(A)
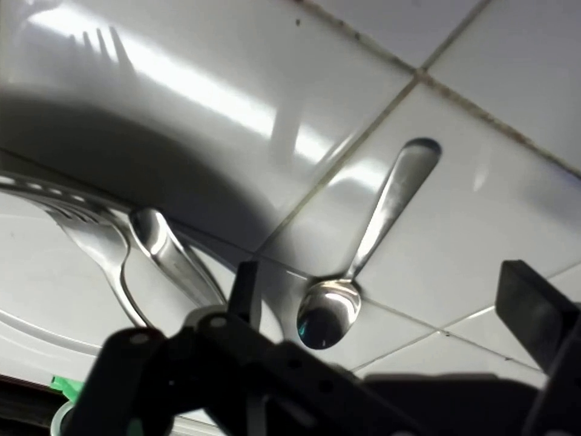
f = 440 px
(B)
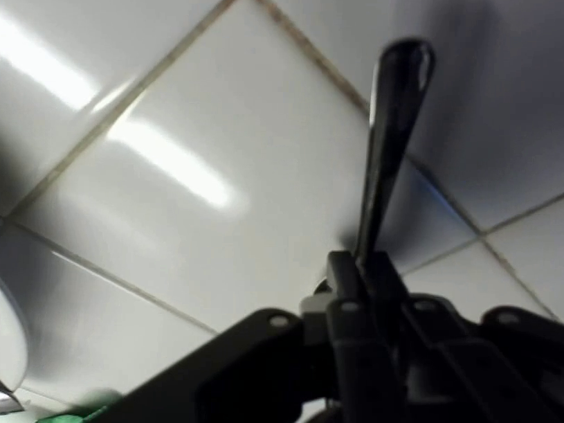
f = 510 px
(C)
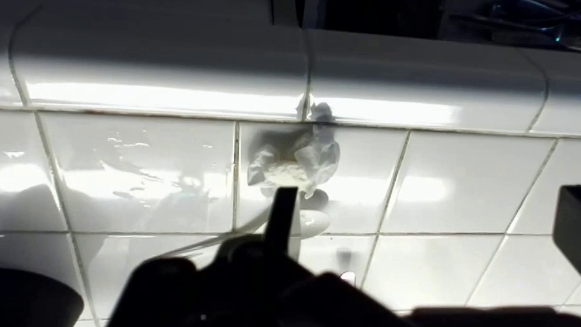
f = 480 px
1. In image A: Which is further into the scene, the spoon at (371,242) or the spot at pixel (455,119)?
spoon at (371,242)
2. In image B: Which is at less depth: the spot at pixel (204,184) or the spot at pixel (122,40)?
spot at pixel (122,40)
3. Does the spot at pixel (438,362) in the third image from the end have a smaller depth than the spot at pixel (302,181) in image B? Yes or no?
no
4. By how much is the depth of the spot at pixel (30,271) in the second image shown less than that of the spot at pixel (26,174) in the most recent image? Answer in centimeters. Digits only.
14.0
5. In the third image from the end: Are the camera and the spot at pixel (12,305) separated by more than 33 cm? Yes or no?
no
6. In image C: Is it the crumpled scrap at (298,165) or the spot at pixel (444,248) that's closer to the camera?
crumpled scrap at (298,165)
